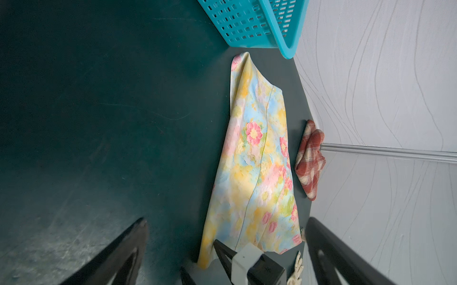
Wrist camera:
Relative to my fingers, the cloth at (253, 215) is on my right.
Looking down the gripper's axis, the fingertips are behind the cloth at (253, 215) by 161 mm.
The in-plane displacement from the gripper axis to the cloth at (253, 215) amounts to 57 mm to the right and 188 mm down.
